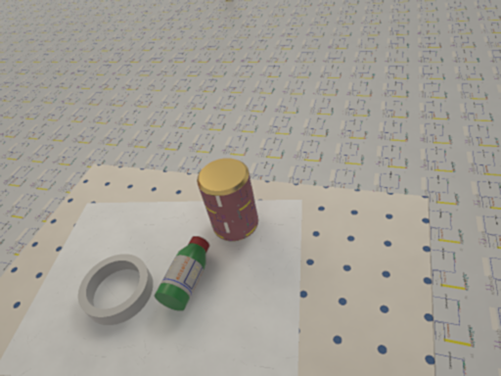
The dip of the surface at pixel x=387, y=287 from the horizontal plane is 0°.
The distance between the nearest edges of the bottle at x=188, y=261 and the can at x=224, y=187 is 2.5 cm.
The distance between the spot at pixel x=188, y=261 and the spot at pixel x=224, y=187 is 11.2 cm.
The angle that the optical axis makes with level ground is 44°.
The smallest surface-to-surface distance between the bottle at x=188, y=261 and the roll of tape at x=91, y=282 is 2.1 cm.
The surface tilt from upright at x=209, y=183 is 89°.
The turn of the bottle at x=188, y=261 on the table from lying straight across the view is 71°.
